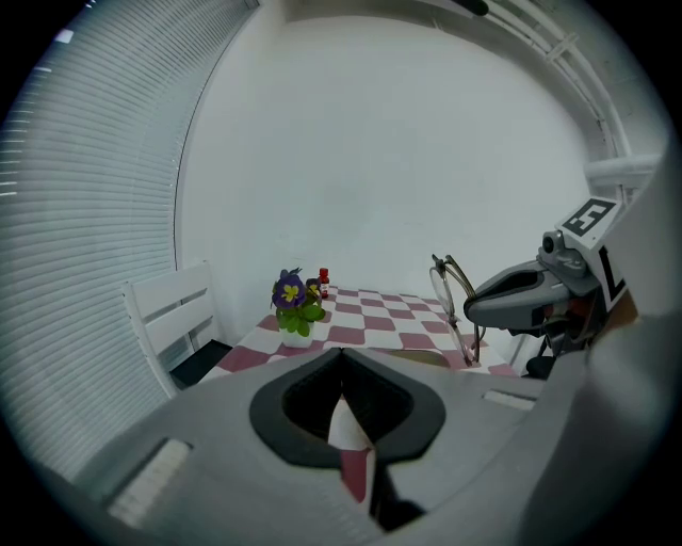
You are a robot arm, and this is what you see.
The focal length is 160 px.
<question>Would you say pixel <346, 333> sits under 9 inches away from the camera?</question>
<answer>no</answer>
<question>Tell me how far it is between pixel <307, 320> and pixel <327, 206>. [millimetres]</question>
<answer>Close to 519 millimetres.</answer>
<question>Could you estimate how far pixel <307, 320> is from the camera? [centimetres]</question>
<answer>I'd estimate 25.3 centimetres.</answer>
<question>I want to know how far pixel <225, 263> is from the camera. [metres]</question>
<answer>Around 0.718 metres.</answer>
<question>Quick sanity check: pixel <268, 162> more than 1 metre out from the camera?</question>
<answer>no</answer>
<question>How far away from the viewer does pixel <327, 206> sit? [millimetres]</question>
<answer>That's 634 millimetres.</answer>
